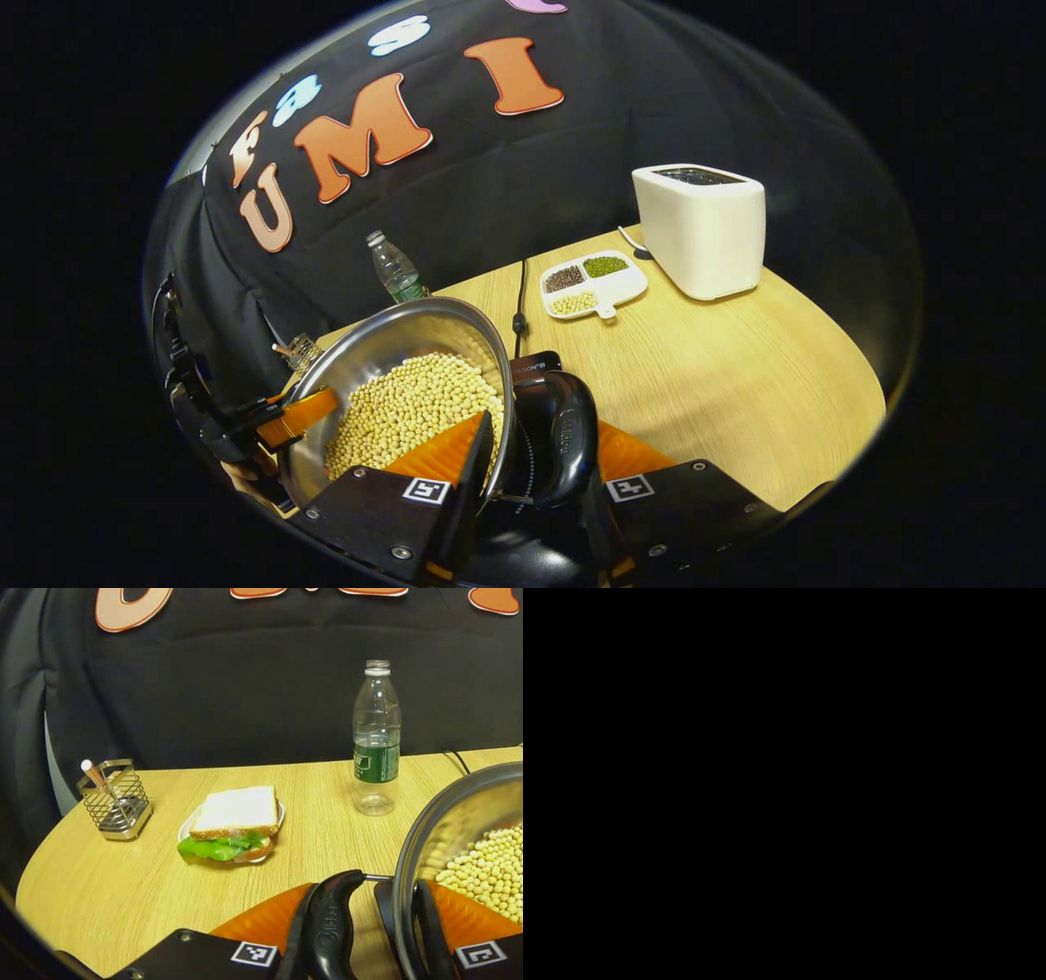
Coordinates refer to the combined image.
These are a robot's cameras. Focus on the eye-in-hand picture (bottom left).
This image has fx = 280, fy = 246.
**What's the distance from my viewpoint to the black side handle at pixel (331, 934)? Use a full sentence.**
The picture puts the black side handle at pixel (331, 934) at a depth of 9.3 centimetres.

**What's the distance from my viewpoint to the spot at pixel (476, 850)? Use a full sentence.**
The picture puts the spot at pixel (476, 850) at a depth of 14.8 centimetres.

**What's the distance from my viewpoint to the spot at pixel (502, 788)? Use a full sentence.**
The picture puts the spot at pixel (502, 788) at a depth of 14.0 centimetres.

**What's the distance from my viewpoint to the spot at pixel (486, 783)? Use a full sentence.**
The picture puts the spot at pixel (486, 783) at a depth of 13.9 centimetres.

